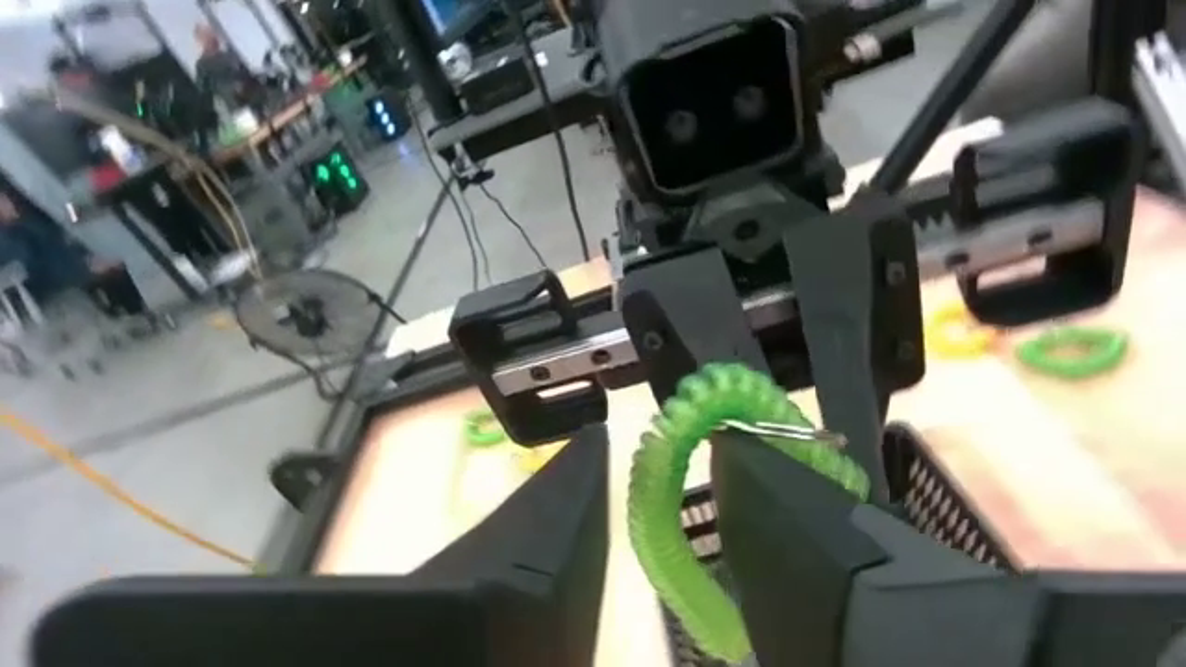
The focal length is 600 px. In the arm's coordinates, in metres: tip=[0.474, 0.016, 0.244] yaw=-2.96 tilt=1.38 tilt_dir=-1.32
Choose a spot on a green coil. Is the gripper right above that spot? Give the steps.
Green coil: at (662, 486)
Going straight down, the gripper lands: below the image
Gap right in the image ~ 0.000 m
Gap up in the image ~ -0.010 m, ignoring height (the point only appears above the landing spot because of the viewpoint)
Image right, in the arm's axes = (cos(yaw), sin(yaw)) = (cos(-2.96), sin(-2.96)) = (-0.984, -0.181)
Image up, in the arm's axes = (-sin(yaw), cos(yaw)) = (0.181, -0.984)
Move = gap right * image right + gap up * image up = 0.000 * (-0.984, -0.181) + (-0.010) * (0.181, -0.984) = (-0.002, 0.010) m
New position = tip + move = (0.474, 0.016) + (-0.002, 0.010) = (0.472, 0.026) m
Distance to move = sqrt((-0.002)**2 + 0.010**2) = 0.010 m
Lined up (within 0.02 m)? 0.010 < 0.02, so yes
